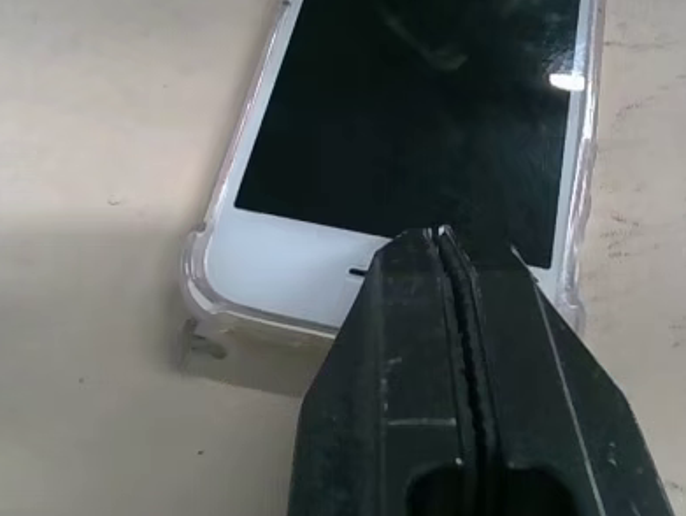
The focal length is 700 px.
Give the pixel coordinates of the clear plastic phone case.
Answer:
(200, 295)

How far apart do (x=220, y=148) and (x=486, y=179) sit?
0.045 meters

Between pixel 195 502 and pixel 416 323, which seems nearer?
pixel 416 323

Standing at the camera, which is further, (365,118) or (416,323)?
(365,118)

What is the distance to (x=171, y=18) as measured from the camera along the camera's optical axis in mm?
130

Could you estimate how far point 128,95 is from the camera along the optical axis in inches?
4.87

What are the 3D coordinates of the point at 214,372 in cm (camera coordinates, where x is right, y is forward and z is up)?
(-1.8, 10.2, -1.7)

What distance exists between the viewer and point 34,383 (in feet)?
0.339

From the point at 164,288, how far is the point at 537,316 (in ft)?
0.195

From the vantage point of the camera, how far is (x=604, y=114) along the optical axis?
0.374 ft

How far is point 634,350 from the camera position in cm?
9.9

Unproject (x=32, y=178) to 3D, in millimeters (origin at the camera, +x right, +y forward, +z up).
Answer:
(-52, 118, 14)

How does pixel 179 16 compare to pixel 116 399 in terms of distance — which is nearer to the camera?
pixel 116 399

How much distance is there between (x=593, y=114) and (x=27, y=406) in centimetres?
10.0

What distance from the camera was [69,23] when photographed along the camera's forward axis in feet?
0.431

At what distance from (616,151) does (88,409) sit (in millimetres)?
91

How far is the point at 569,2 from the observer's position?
12.3 centimetres

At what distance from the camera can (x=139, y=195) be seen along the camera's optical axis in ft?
0.376
